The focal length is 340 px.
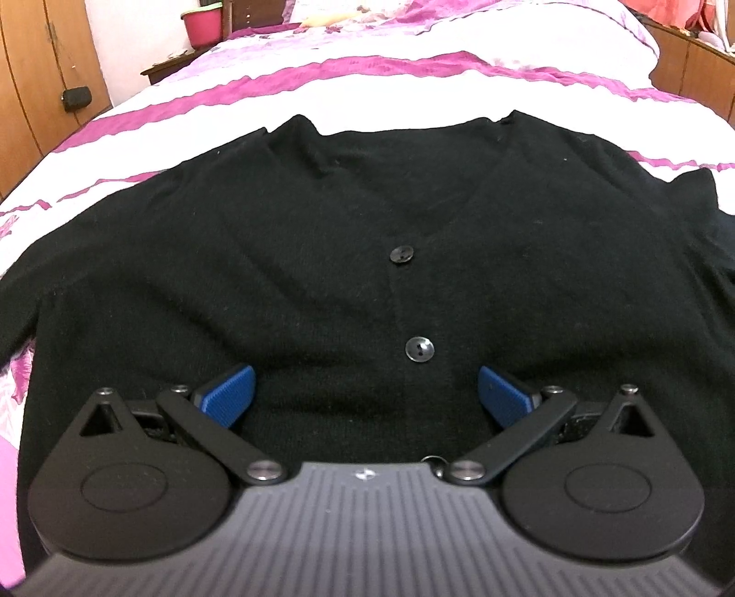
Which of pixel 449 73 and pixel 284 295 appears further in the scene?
pixel 449 73

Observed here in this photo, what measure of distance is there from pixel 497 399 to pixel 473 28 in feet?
2.56

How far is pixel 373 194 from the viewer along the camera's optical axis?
0.704 feet

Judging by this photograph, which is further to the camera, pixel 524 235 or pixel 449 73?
pixel 449 73

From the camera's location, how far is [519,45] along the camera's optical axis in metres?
0.51

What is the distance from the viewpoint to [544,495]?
47 millimetres

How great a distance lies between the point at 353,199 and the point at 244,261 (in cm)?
8.2

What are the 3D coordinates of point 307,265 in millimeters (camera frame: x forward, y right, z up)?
(167, -29, 11)

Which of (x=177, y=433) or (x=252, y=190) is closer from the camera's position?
(x=177, y=433)

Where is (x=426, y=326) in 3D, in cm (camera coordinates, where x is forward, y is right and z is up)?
(14.0, 2.5, -1.6)

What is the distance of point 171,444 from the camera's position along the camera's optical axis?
0.198 feet

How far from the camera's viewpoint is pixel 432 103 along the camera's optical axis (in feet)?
1.04

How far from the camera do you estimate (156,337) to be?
145 millimetres

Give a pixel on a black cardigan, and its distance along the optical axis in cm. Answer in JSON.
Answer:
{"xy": [322, 257], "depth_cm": 17.2}

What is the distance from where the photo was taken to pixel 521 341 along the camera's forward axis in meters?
0.13

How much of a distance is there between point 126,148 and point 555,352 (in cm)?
53.4

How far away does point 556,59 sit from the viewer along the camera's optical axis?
0.51 metres

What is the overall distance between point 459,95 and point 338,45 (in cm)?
47.0
